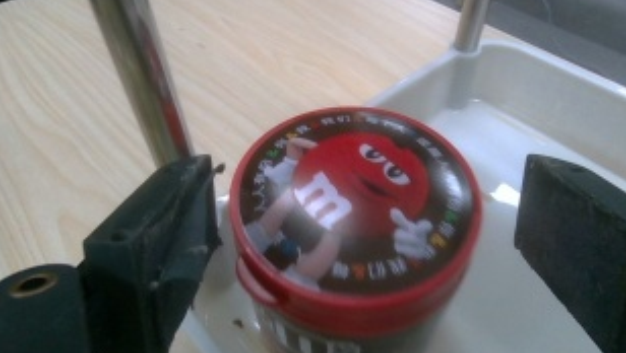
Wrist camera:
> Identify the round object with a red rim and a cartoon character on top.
An M&M's candy container
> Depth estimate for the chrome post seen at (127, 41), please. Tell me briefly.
Roughly 0.096 metres.
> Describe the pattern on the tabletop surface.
The tabletop has a light wood-grain pattern.
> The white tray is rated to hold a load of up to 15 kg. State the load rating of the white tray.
15 kg
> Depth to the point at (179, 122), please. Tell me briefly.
Its depth is about 0.119 metres.
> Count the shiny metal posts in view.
There are two shiny metal posts.
